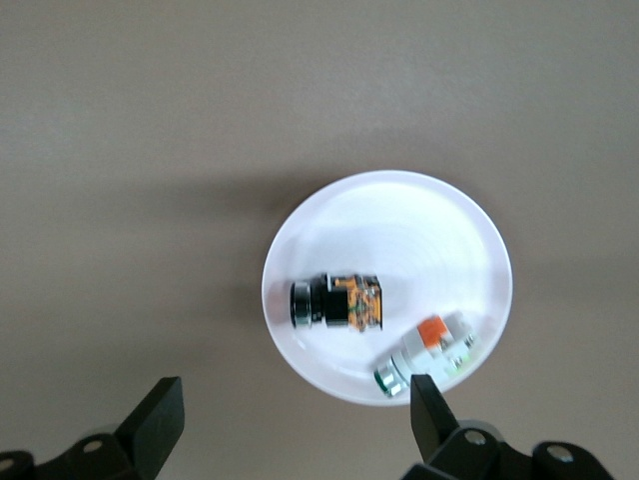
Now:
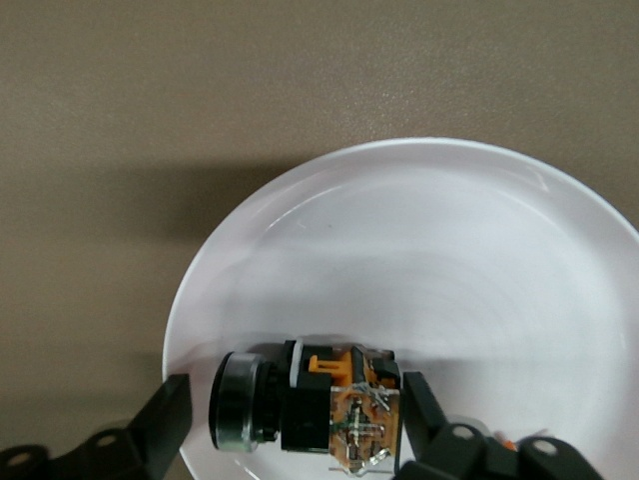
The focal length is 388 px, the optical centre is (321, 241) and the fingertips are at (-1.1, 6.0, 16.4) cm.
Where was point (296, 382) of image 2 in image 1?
[331, 289]
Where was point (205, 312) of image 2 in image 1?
[279, 263]
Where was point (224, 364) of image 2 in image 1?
[293, 288]
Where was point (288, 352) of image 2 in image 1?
[324, 277]
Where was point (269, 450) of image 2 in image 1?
[318, 328]
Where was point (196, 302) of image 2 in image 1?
[275, 258]
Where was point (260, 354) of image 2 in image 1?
[309, 282]
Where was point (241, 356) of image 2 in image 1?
[300, 283]
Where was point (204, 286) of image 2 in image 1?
[278, 250]
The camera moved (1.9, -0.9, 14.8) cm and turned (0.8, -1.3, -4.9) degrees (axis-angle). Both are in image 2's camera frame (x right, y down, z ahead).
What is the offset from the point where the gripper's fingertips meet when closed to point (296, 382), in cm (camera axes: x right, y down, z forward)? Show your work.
In image 1: (331, 289)
Lens distortion: small
Without the rotation = (331, 289) rotated by (-0.8, 1.3, 4.9) degrees = (335, 296)
Parallax in y = 296 - 382 = -86 px
Pixels from centre = 296 - 241 = 55 px
Depth = (focal length * move down - pixels from centre * move ahead) / parallax = (388 * (-0.9) - 55 * 14.8) / (-86) = (-349.2 - 814) / (-86) = -1163.2 / (-86) = 13.5 cm
Right of the camera = (x - centre x) * depth / focal length = (296 - 321) * 13.5 / 388 = -0.9 cm
Down from the camera = (y - centre y) * depth / focal length = (382 - 241) * 13.5 / 388 = 4.9 cm
From the fingertips = (right, down, depth) - fingertips = (-0.9, 4.9, 13.5) - (-1.1, 6.0, 16.4) = (0.2, -1.1, -2.9) cm
Would closing now pinch that exact spot? maybe
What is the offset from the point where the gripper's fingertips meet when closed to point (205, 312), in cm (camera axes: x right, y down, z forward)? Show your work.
In image 1: (279, 263)
Lens distortion: small
Without the rotation = (279, 263) rotated by (-0.8, 1.3, 4.9) degrees = (286, 265)
Parallax in x = 286 - 205 = 81 px
Pixels from centre = 286 - 321 = -35 px
Depth = (focal length * move right - pixels from centre * move ahead) / parallax = (388 * 1.9 - (-35) * 14.8) / 81 = (737.2 - (-518)) / 81 = 1255.2 / 81 = 15.5 cm
Right of the camera = (x - centre x) * depth / focal length = (205 - 321) * 15.5 / 388 = -4.6 cm
Down from the camera = (y - centre y) * depth / focal length = (312 - 241) * 15.5 / 388 = 2.8 cm
From the fingertips = (right, down, depth) - fingertips = (-4.6, 2.8, 15.5) - (-1.1, 6.0, 16.4) = (-3.5, -3.2, -0.9) cm
Would closing now pinch that exact spot? no
